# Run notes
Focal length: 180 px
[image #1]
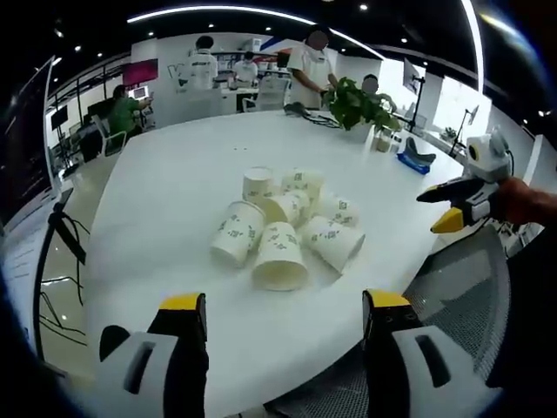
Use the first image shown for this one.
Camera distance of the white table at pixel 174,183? about 423 mm
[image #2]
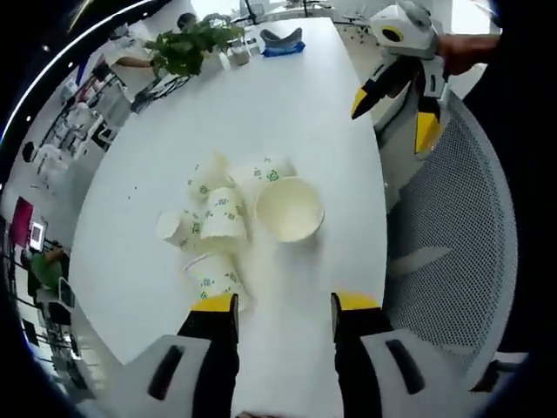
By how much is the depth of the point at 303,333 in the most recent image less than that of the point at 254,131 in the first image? 557 mm
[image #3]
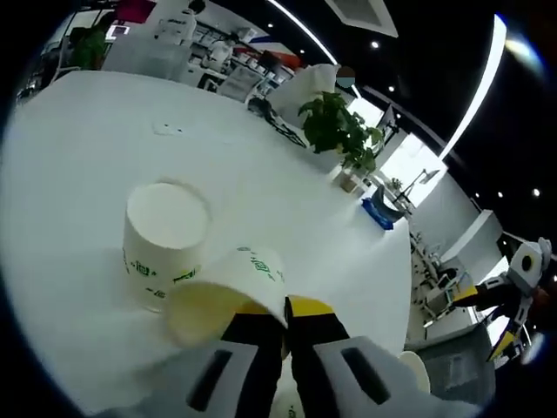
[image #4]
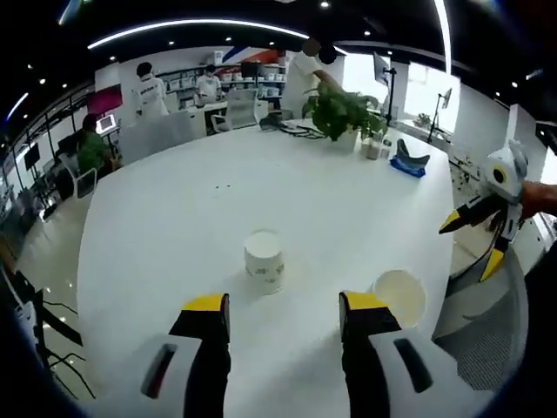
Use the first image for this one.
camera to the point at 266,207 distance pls about 297 mm
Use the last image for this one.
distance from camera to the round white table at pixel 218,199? about 463 mm
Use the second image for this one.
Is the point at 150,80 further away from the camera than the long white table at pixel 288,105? yes
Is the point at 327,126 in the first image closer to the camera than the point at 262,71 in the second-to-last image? yes
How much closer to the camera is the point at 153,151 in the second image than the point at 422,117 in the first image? 2713 mm
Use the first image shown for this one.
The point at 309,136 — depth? about 775 mm
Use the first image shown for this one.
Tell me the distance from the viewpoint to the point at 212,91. about 892 mm
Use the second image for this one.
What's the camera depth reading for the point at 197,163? about 373 mm
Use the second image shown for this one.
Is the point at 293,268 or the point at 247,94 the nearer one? the point at 293,268
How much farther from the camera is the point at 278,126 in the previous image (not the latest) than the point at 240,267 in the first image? 659 mm
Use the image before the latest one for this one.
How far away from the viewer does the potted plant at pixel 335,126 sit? about 593 mm
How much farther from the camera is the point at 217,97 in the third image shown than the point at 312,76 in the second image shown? 294 mm
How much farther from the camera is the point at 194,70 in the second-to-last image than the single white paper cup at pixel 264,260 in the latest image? 1472 mm
